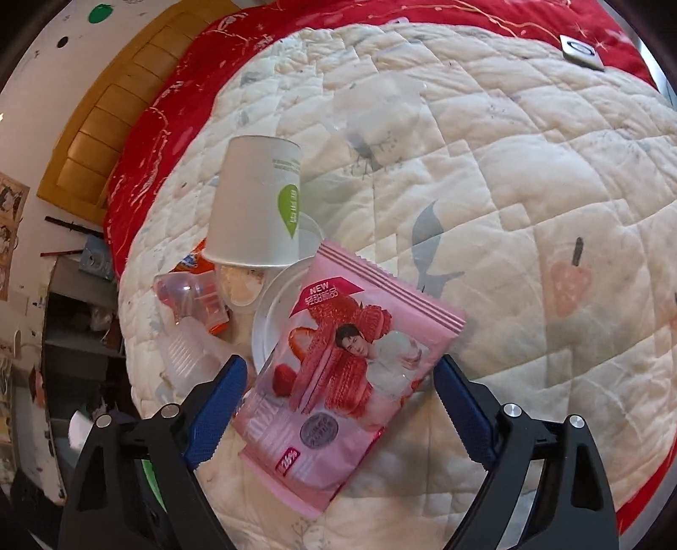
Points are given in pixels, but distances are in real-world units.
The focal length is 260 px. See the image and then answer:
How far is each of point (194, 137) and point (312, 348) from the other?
21.72 inches

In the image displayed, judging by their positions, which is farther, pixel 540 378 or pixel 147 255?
pixel 147 255

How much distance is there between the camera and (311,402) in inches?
4.52

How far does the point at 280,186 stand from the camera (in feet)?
0.490

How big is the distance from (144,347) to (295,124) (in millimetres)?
336

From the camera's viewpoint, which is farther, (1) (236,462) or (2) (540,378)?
(1) (236,462)

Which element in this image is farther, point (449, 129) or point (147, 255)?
point (147, 255)

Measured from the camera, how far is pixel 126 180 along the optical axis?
2.625 ft

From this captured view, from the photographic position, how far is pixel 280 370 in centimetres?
11.7

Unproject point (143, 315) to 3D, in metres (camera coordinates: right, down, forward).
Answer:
(-0.278, 0.039, 0.296)

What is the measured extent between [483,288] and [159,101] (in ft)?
5.010

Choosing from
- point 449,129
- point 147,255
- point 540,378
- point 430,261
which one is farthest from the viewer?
point 147,255

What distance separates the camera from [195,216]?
0.980ft

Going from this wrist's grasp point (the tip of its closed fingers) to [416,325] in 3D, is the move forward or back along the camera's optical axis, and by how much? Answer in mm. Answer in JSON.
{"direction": "back", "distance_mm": 25}

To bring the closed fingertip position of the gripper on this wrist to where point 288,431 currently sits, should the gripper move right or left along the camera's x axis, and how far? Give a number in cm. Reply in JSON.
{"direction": "left", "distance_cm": 2.5}

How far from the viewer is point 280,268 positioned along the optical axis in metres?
0.158

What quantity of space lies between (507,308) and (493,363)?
27 millimetres

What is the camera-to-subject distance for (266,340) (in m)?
0.153

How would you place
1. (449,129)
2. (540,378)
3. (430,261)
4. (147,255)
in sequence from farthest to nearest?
(147,255) → (449,129) → (430,261) → (540,378)

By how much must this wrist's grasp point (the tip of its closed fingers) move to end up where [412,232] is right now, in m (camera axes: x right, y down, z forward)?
(0.042, -0.069, 0.016)

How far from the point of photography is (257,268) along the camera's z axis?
5.92 inches

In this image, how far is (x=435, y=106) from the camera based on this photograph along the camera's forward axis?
17.3 cm

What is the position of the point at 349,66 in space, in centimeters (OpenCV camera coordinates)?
(1.6, -29.6, 25.5)

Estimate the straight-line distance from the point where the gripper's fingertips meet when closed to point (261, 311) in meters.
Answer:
0.059

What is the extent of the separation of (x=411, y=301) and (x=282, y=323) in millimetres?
81

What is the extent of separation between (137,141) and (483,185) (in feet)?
4.719

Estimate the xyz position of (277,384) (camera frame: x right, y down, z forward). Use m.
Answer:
(-0.028, 0.046, 0.116)
